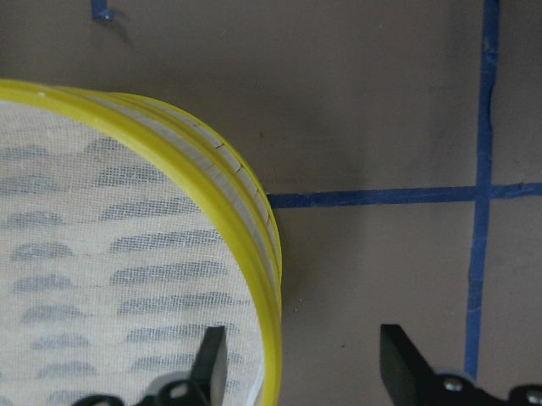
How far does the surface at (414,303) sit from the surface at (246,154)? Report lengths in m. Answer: Roughly 0.157 meters.
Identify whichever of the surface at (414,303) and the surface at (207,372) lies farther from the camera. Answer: The surface at (414,303).
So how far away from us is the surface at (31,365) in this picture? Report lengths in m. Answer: Roughly 0.198 meters.
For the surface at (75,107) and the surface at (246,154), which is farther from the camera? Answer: The surface at (246,154).
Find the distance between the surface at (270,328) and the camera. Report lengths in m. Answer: Roughly 0.153 meters.
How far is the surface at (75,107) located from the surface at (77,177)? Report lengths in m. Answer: Roughly 0.052 meters.
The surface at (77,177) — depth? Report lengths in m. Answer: Roughly 0.177 meters.
